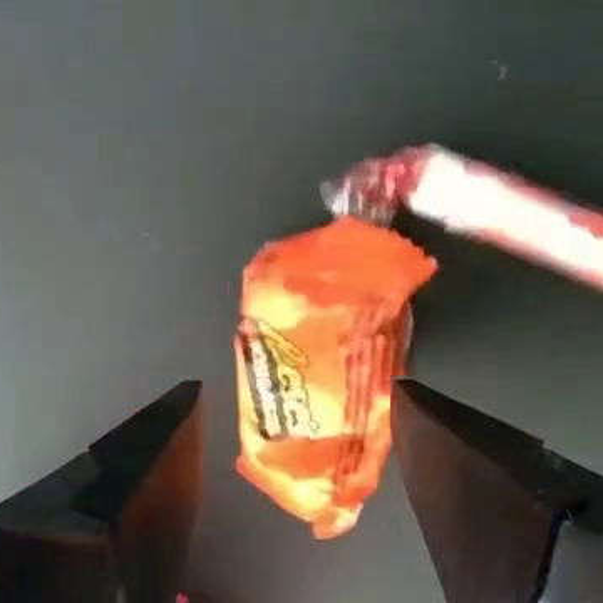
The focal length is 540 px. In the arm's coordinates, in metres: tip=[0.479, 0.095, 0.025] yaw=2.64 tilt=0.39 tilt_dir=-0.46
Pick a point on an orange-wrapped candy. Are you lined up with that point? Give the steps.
Orange-wrapped candy: pixel (315, 386)
Spot straight below the gripper: (311, 402)
Error right in the image ~ 0.001 m
Error up in the image ~ 0.004 m
Image right, in the arm's axes = (cos(yaw), sin(yaw)) = (cos(2.64), sin(2.64)) = (-0.877, 0.481)
Image up, in the arm's axes = (-sin(yaw), cos(yaw)) = (-0.481, -0.877)
Move = error right * image right + error up * image up = 0.001 * (-0.877, 0.481) + 0.004 * (-0.481, -0.877) = (-0.003, -0.003) m
New position = tip + move = (0.479, 0.095) + (-0.003, -0.003) = (0.476, 0.092) m
Length of the move = sqrt((-0.003)**2 + (-0.003)**2) = 0.004 m
Lined up (within 0.02 m)? 0.004 < 0.02, so yes
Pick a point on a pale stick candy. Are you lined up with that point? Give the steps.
Pale stick candy: pixel (575, 243)
Spot straight below the gripper: (311, 402)
Error right in the image ~ 0.043 m
Error up in the image ~ 0.035 m
Image right, in the arm's axes = (cos(yaw), sin(yaw)) = (cos(2.64), sin(2.64)) = (-0.877, 0.481)
Image up, in the arm's axes = (-sin(yaw), cos(yaw)) = (-0.481, -0.877)
Move = error right * image right + error up * image up = 0.043 * (-0.877, 0.481) + 0.035 * (-0.481, -0.877) = (-0.055, -0.010) m
New position = tip + move = (0.479, 0.095) + (-0.055, -0.010) = (0.424, 0.085) m
Length of the move = sqrt((-0.055)**2 + (-0.010)**2) = 0.056 m
Lined up (within 0.02 m)? 0.056 >= 0.02, so no
